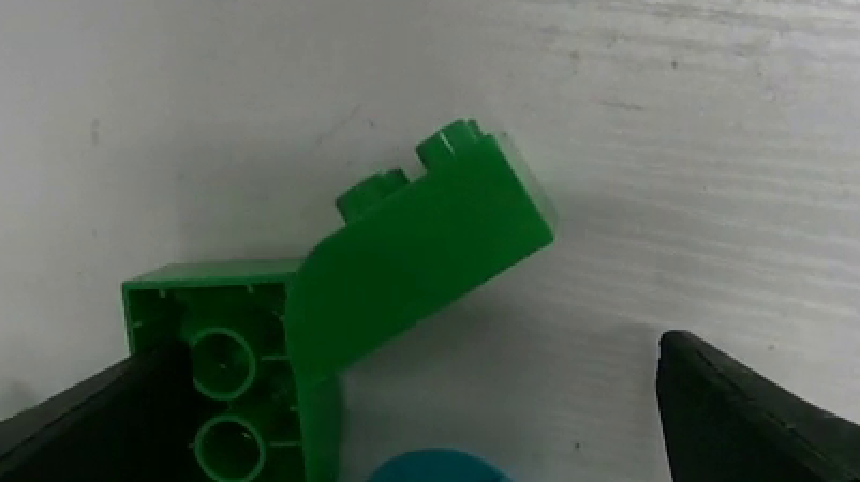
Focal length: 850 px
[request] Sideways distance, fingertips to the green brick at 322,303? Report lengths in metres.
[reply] 0.016 meters left
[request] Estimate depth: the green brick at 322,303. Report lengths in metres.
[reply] 0.135 meters
